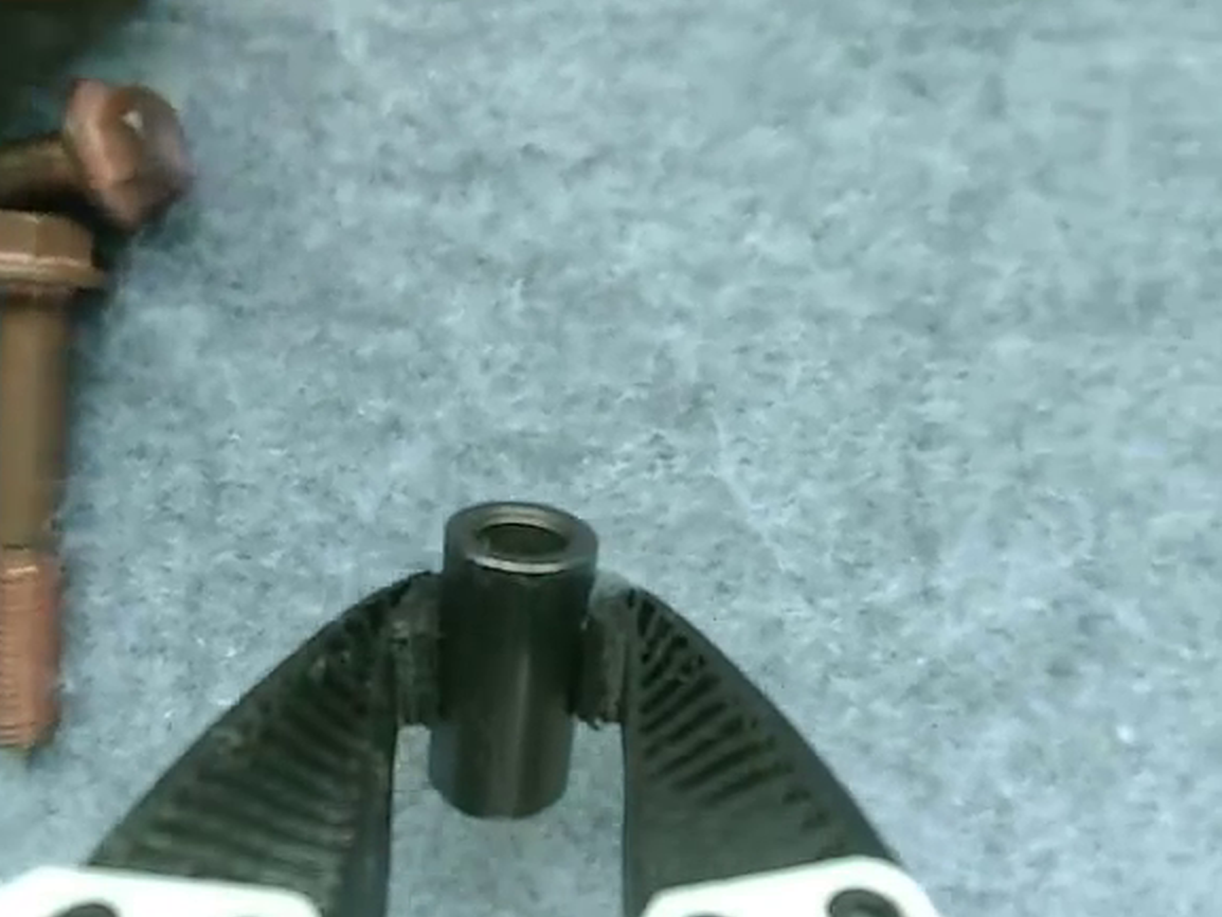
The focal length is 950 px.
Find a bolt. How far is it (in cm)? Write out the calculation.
Pixel: (32, 257)
Opposite edges: (22, 212), (58, 651)
Size in the image = √((58 − 22)² + (651 − 212)²) = 440 px
Actual size ≈ 6.2 cm
Depth = focal length × actual size / size in the image = 950 × 6.2 / 440 = 13.4 cm
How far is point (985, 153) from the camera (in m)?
0.14
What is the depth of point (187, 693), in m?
0.14
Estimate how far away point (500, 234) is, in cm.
13.9
